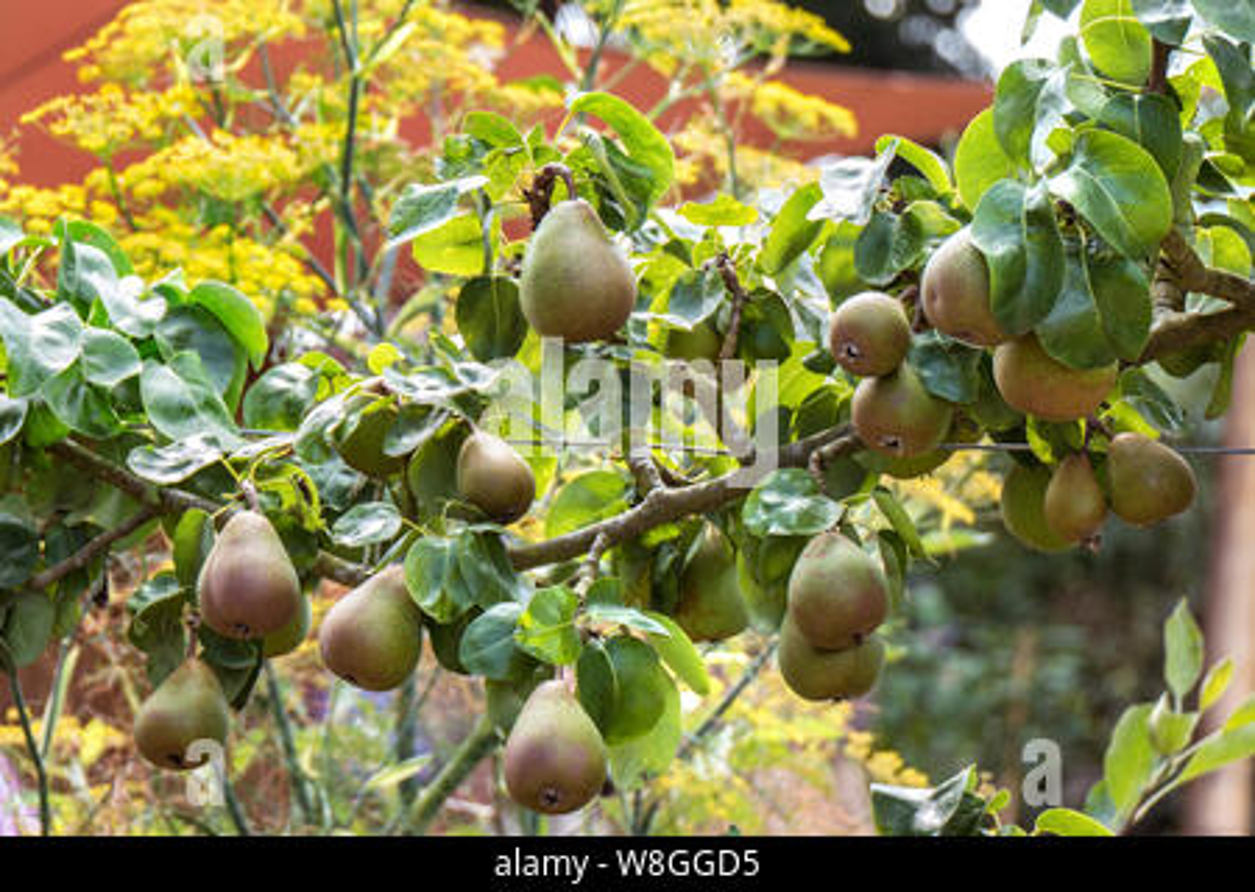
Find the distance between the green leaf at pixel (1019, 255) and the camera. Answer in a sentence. Relative to the camera, the green leaf at pixel (1019, 255) sits at a depth of 134 cm.
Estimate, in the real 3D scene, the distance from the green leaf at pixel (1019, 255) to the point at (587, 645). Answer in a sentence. As the crow flies, the green leaf at pixel (1019, 255) to the point at (587, 645) is 35 cm.
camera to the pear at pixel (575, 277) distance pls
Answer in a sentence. Looking through the camera, the pear at pixel (575, 277) is about 146 cm away.
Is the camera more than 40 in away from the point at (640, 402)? Yes.
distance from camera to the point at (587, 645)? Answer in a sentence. The camera sees the point at (587, 645) at a depth of 147 cm.
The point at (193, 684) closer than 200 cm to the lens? Yes.
